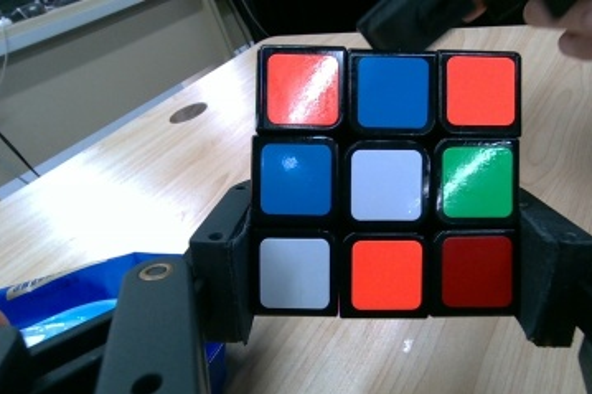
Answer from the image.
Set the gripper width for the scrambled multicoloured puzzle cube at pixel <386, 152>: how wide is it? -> For the scrambled multicoloured puzzle cube at pixel <386, 152>, the width is 5.7 cm.
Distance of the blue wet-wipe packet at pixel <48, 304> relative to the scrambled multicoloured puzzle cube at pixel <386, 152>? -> In the real scene, the scrambled multicoloured puzzle cube at pixel <386, 152> and the blue wet-wipe packet at pixel <48, 304> are separated by 20.4 cm, point to point.
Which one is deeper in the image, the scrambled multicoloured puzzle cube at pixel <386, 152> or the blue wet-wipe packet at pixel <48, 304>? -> Of the two, the blue wet-wipe packet at pixel <48, 304> and the scrambled multicoloured puzzle cube at pixel <386, 152>, the farther is the blue wet-wipe packet.
